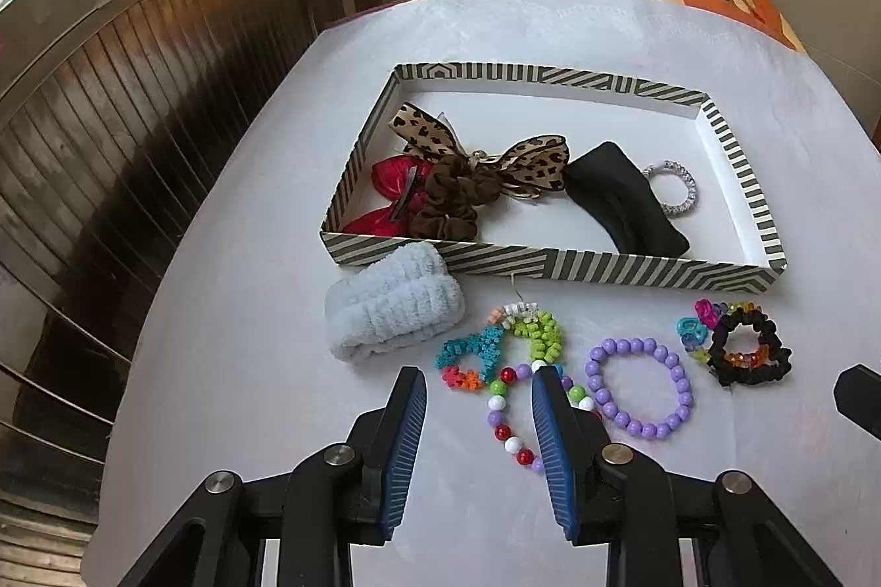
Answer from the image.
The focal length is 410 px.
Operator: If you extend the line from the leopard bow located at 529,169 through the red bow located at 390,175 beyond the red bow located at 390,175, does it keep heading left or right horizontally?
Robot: Left
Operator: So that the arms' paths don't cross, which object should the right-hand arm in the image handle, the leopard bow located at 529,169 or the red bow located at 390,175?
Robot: The leopard bow
